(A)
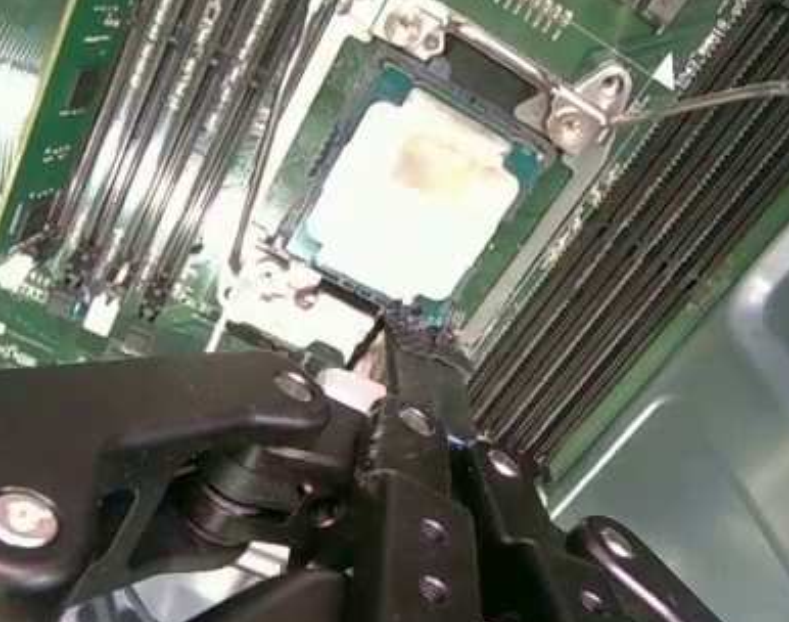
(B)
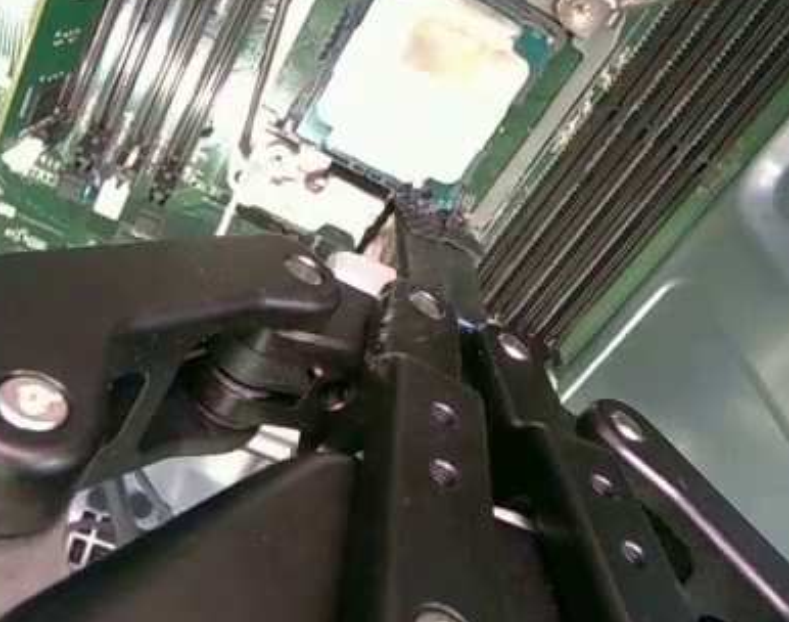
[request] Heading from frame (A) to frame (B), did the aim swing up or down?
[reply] down
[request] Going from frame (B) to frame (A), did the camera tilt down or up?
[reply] up
